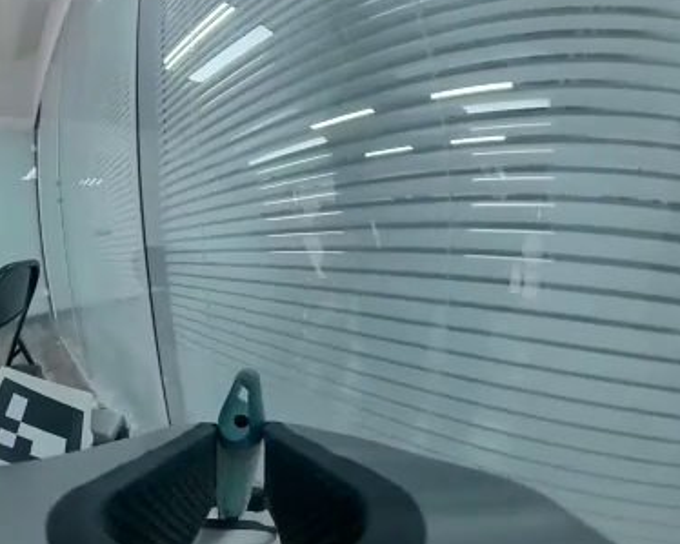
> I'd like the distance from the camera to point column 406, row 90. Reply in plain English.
From where the picture was taken, point column 406, row 90 is about 26.8 cm away.
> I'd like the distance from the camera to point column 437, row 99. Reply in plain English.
From where the picture was taken, point column 437, row 99 is about 25.7 cm away.
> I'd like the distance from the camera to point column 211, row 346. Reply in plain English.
From where the picture was taken, point column 211, row 346 is about 47.3 cm away.
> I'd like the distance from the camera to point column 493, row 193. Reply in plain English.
From where the picture was taken, point column 493, row 193 is about 24.9 cm away.
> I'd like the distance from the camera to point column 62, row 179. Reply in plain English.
From where the picture was taken, point column 62, row 179 is about 92.0 cm away.
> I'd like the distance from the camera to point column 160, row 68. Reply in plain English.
From where the picture was taken, point column 160, row 68 is about 44.3 cm away.
